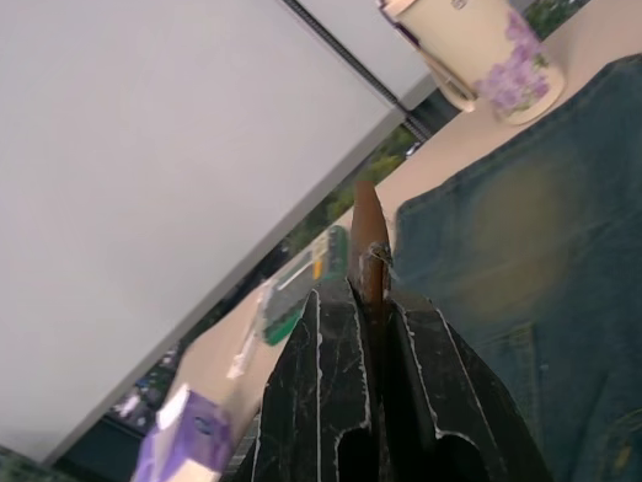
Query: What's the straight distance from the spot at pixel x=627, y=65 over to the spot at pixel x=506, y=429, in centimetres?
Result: 40.7 cm
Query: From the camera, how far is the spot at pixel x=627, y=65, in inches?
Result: 14.3 in
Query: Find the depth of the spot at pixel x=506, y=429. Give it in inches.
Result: 2.3 in
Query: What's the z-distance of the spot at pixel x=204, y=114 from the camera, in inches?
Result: 31.2 in
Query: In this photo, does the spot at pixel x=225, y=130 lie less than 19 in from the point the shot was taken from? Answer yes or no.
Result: No
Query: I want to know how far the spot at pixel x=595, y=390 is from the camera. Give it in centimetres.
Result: 23.4 cm
